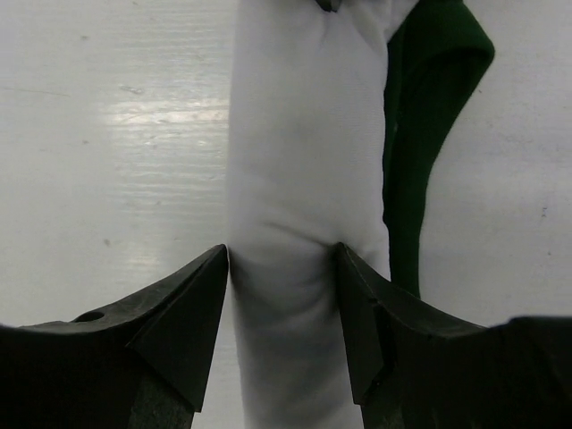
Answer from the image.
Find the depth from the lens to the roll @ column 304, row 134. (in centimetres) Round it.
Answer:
15
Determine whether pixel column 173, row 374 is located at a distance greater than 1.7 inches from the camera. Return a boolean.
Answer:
True
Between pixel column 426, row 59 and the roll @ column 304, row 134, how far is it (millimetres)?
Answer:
64
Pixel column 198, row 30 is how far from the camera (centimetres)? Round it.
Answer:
16
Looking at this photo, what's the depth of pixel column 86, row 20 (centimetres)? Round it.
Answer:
16
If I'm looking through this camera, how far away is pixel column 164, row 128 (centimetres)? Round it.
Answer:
17
